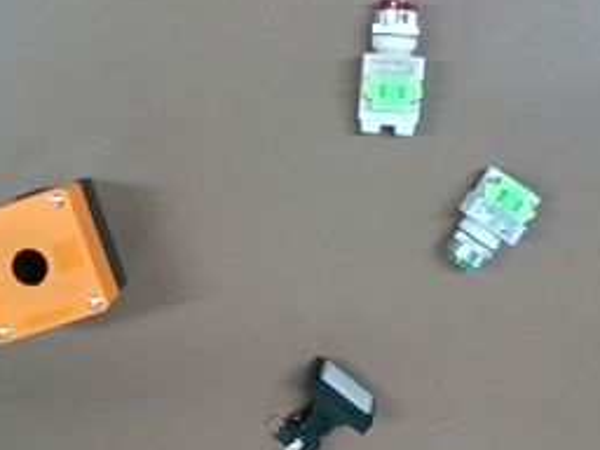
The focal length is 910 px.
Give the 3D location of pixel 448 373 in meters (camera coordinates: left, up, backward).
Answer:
(-0.100, -0.100, -0.614)

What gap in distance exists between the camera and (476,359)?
612 mm

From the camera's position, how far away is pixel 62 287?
0.536m

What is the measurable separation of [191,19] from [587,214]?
0.941 ft

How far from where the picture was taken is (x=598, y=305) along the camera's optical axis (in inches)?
23.81

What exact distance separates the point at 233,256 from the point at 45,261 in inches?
4.67

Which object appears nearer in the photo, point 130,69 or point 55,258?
point 55,258

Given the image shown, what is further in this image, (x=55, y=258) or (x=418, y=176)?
(x=418, y=176)

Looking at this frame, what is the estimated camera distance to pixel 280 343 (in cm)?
61.0

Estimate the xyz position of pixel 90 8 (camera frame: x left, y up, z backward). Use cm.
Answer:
(13.2, 13.7, -57.2)

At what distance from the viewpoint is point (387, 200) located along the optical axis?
0.593m

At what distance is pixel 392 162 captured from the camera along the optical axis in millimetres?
589

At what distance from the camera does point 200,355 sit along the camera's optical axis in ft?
2.007

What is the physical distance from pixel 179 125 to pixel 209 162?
3.1 centimetres

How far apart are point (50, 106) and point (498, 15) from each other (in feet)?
0.959

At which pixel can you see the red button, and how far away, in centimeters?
(394, 64), 55.6 centimeters

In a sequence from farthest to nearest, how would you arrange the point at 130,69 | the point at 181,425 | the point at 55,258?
1. the point at 181,425
2. the point at 130,69
3. the point at 55,258

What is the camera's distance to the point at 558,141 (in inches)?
23.06
